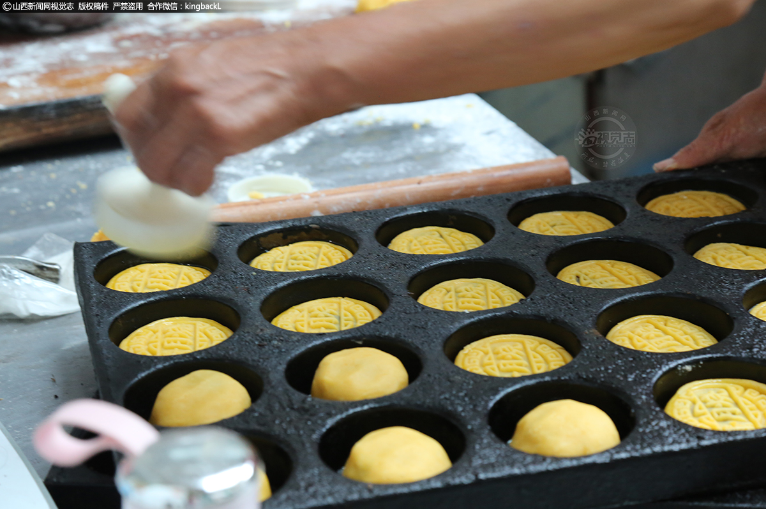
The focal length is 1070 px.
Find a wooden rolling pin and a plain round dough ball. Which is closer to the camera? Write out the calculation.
Wooden rolling pin: at (399, 192), depth ≈ 72.6 cm
Plain round dough ball: at (565, 430), depth ≈ 50.6 cm
Comparison: 50.6 < 72.6
Answer: plain round dough ball
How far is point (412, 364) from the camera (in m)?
0.570
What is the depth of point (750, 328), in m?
0.558
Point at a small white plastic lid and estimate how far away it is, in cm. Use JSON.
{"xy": [268, 187], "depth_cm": 82.9}
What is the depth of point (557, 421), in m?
0.510
